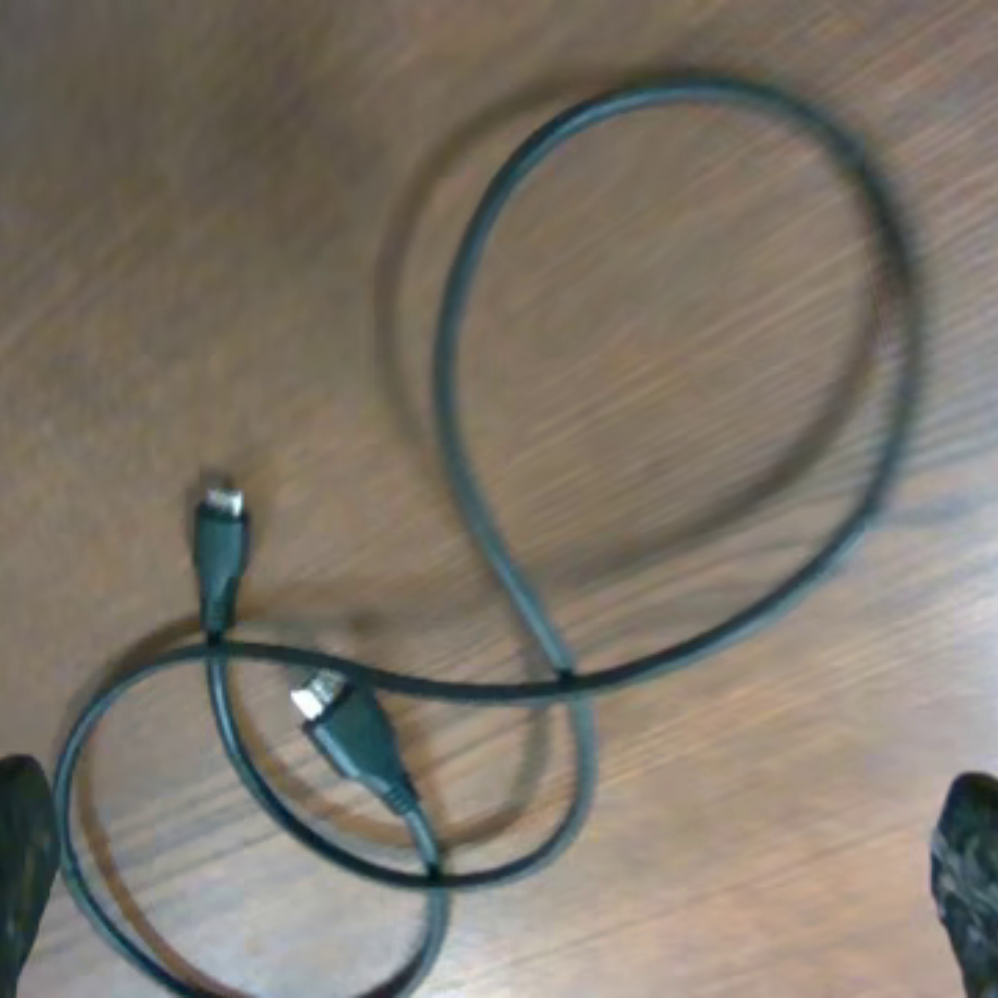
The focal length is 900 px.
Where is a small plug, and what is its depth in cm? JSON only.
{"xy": [347, 724], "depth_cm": 27.7}
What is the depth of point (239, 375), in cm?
25.8
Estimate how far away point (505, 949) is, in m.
0.292
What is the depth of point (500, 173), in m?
0.227
